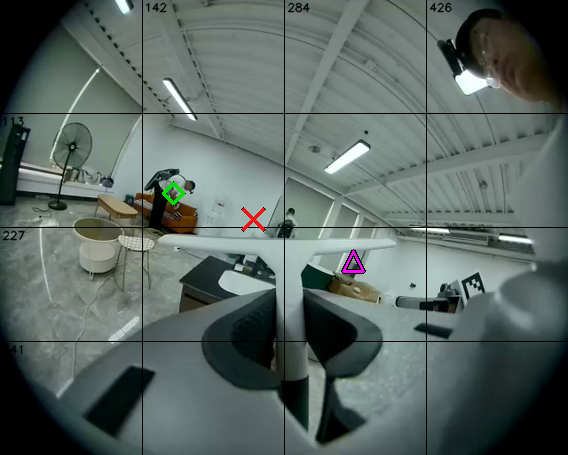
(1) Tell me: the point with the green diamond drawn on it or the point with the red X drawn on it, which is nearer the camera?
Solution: The point with the green diamond drawn on it is closer.
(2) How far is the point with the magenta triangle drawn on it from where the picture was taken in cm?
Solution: That's 424cm.
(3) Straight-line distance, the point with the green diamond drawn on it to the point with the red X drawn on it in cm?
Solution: ~189cm
